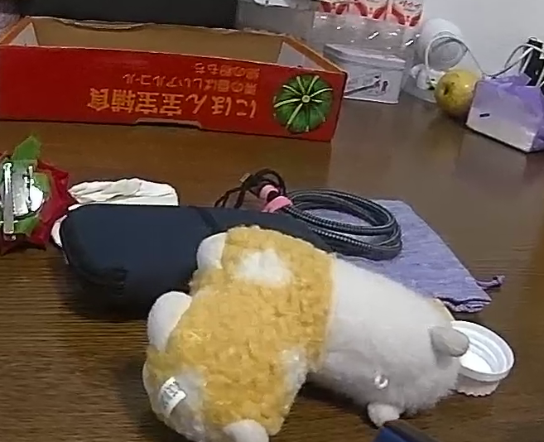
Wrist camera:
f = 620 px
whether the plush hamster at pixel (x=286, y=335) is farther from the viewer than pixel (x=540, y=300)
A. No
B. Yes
A. No
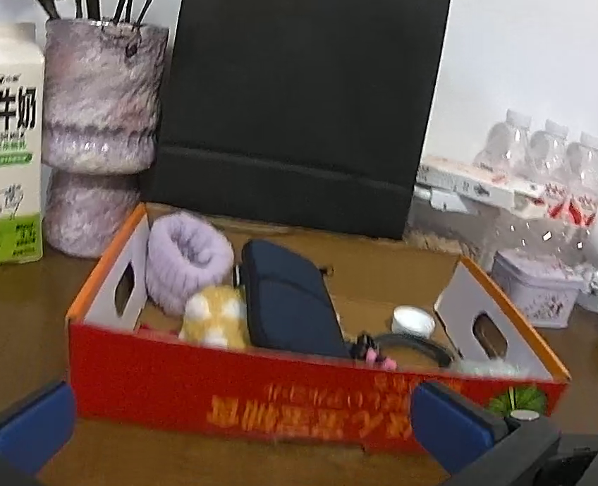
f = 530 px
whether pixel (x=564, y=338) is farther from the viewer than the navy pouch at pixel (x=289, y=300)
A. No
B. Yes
B. Yes
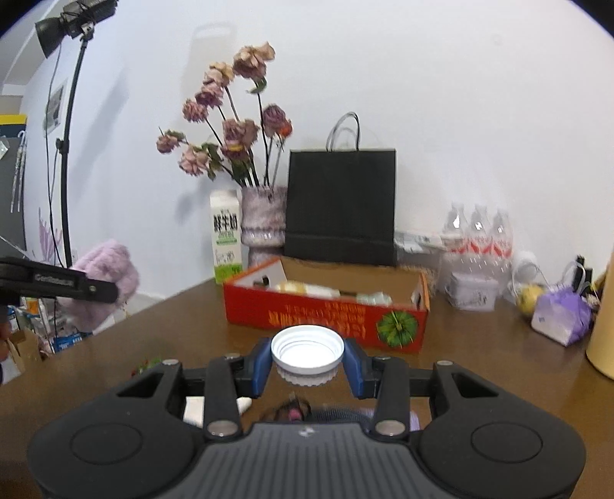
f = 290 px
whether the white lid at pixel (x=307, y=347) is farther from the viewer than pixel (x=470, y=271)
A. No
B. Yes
A. No
